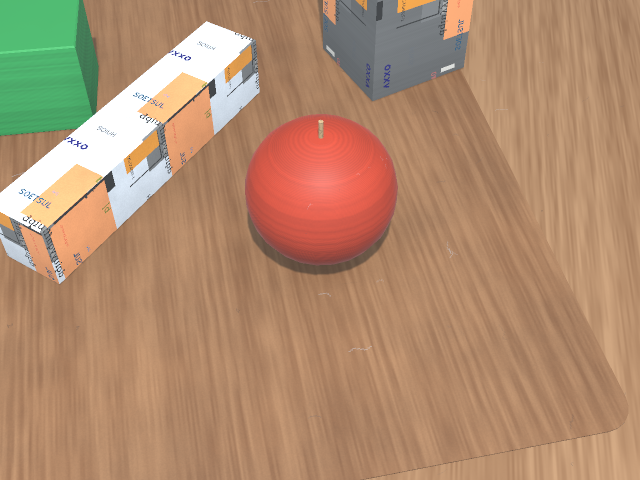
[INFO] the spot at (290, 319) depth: 45.7 centimetres
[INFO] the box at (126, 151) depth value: 48.0 centimetres
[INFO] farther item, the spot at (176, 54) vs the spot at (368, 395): the spot at (176, 54)
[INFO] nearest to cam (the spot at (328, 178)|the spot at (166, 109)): the spot at (328, 178)
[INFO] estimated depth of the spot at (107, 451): 40.8 centimetres
